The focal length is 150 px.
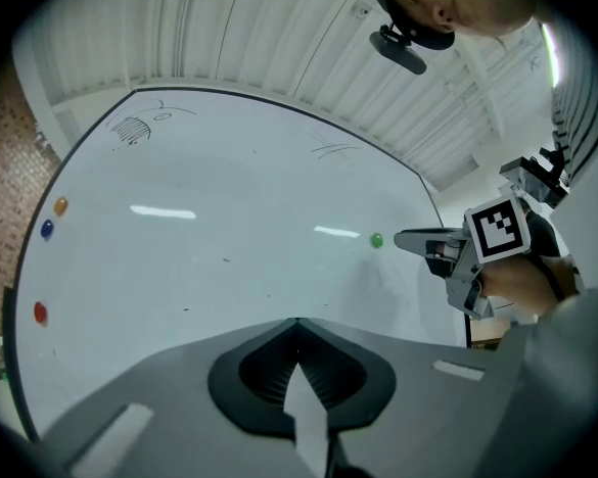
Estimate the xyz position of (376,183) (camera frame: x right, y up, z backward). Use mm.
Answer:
(217, 158, -396)

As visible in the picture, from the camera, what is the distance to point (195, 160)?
207 millimetres

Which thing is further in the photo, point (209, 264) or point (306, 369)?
point (209, 264)

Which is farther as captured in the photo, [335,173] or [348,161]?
[348,161]

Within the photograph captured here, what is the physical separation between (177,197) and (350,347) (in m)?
0.248

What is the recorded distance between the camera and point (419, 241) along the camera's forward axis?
0.650 ft

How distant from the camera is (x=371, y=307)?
22.9cm

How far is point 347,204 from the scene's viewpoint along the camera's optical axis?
30.1cm

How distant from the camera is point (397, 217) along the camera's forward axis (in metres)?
0.372

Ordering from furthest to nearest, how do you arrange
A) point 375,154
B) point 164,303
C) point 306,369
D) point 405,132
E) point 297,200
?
point 405,132 → point 375,154 → point 297,200 → point 164,303 → point 306,369

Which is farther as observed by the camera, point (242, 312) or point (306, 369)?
point (242, 312)

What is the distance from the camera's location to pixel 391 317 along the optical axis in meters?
0.237

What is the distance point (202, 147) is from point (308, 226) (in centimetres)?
22.9

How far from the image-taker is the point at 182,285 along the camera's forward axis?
143mm

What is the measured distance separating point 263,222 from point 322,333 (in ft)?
0.546

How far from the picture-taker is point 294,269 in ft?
0.669

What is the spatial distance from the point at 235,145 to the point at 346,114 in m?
1.912

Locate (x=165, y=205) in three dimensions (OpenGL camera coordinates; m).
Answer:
(-0.177, 0.046, -0.165)

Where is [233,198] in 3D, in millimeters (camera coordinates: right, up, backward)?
(-94, 59, -209)

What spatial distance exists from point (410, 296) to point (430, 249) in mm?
156

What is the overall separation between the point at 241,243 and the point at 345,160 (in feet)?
1.109

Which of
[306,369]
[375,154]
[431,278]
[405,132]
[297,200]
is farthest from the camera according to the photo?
[405,132]

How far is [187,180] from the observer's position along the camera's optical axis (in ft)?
0.625
